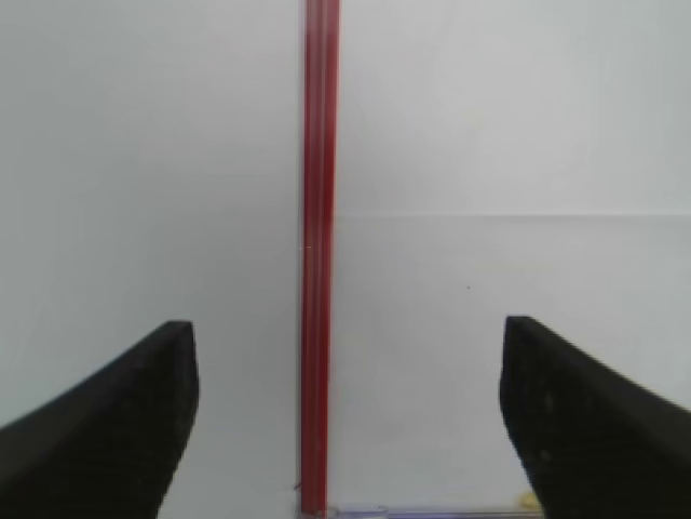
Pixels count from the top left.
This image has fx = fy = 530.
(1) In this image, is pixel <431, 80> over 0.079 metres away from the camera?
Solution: Yes
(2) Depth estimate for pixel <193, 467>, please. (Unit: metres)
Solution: Approximately 0.218 metres
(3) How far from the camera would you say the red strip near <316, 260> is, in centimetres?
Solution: Approximately 19.2 centimetres
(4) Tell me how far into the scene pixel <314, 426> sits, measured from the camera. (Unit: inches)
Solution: Approximately 8.4 inches
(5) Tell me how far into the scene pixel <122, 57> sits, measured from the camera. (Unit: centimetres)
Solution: Approximately 17.0 centimetres
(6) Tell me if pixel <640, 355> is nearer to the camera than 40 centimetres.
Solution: Yes
